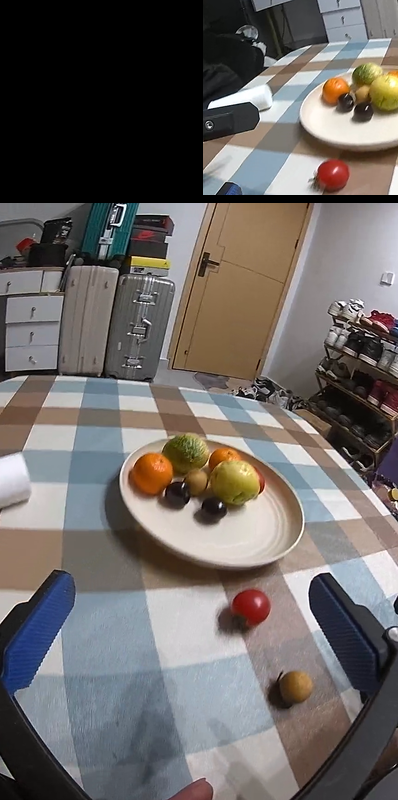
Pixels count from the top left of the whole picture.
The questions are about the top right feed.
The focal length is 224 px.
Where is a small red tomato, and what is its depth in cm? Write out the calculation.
Position in the image: (332, 174)
Edge pixels: (326, 192), (337, 160)
Size in the image = sqrt((337 - 326)^2 + (192 - 160)^2) = 34 px
True size: about 3.5 cm
Distance from the camera = focal length * true size / size in the image = 224 * 3.5 / 34 = 23.1 cm
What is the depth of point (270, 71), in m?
0.609
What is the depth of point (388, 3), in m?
1.634
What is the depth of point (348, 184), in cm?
23.2
